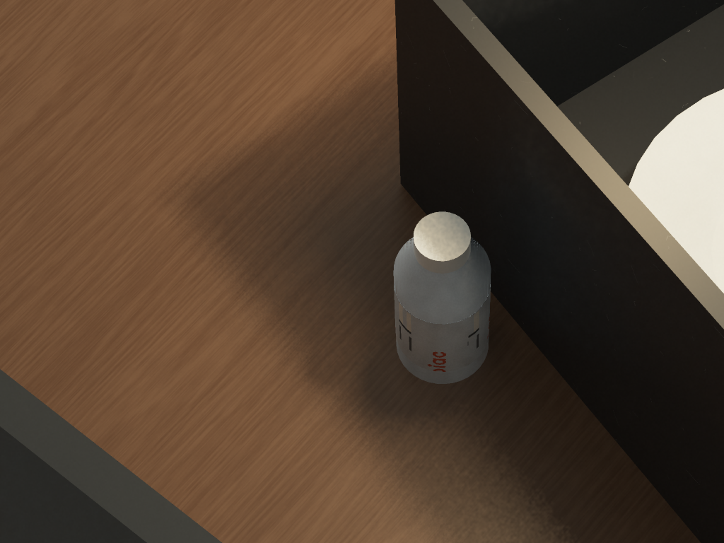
The real-world distance between the point at (107, 527) and the bottle at (442, 300) is approximately 0.3 metres.
The z-distance from the camera to the point at (107, 527) is 1.1 metres.
The depth of the bottle at (442, 300) is 1.3 metres.
The picture puts the point at (663, 223) at a depth of 1.4 metres.
Along the camera's viewing axis, the point at (245, 352) is 1.4 metres out.
The point at (282, 23) lies at a distance from the point at (663, 223) of about 0.3 metres.
The point at (513, 40) sits 1.4 metres from the camera.
The estimated depth of the point at (494, 389) from the camera is 1.4 metres.
